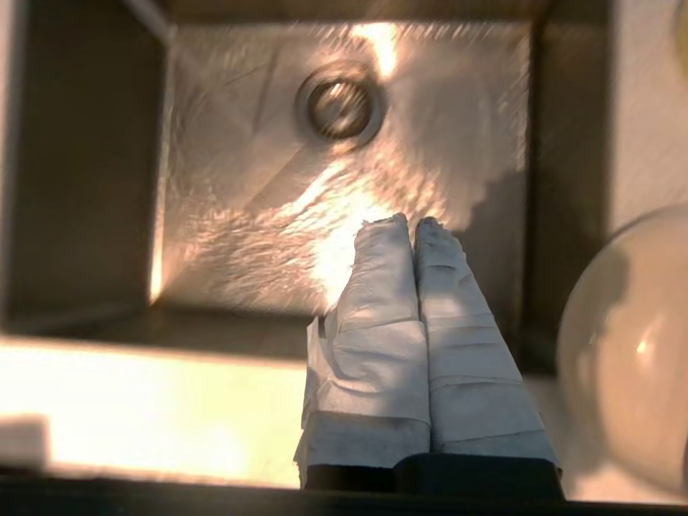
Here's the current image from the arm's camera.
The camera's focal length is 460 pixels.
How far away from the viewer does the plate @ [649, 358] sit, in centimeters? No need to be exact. Somewhere near 32 cm.
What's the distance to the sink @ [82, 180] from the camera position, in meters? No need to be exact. Roughly 0.50 m from the viewpoint.
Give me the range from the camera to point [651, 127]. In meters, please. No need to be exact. Somewhere near 0.33 m.
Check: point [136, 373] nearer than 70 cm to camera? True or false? True.
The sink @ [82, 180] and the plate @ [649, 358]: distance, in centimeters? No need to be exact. It's about 55 cm.
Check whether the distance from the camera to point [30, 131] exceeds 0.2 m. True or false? True.
